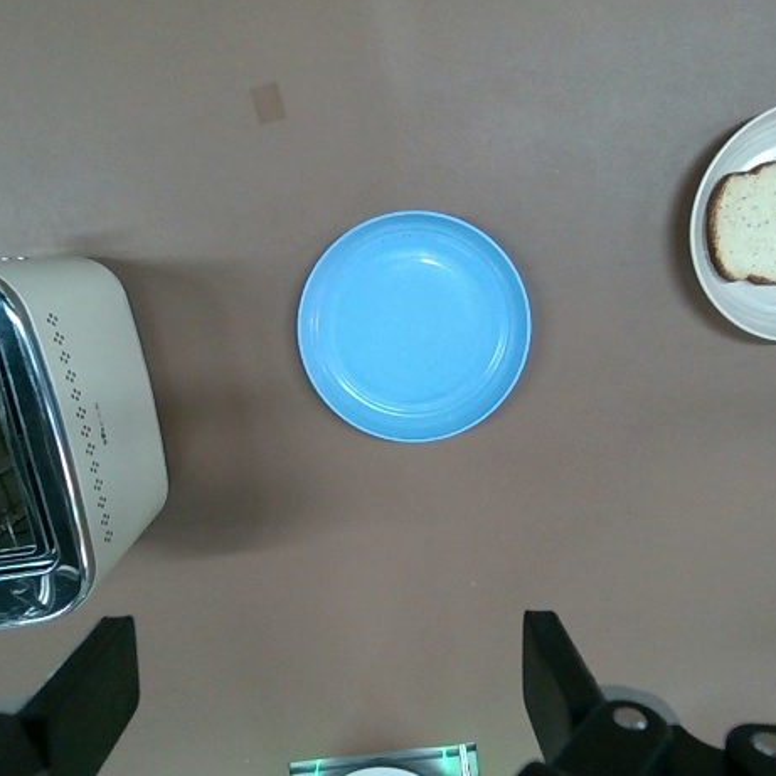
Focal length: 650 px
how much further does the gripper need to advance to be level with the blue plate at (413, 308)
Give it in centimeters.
41.6
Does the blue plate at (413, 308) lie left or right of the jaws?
right
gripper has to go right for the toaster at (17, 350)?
no
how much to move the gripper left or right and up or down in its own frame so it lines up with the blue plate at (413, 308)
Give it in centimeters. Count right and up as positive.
(4.2, 8.8)
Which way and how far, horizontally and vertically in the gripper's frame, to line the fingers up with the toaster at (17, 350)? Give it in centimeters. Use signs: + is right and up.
(-21.5, 5.8)
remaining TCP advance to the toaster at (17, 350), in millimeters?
248
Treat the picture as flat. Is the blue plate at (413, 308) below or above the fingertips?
above
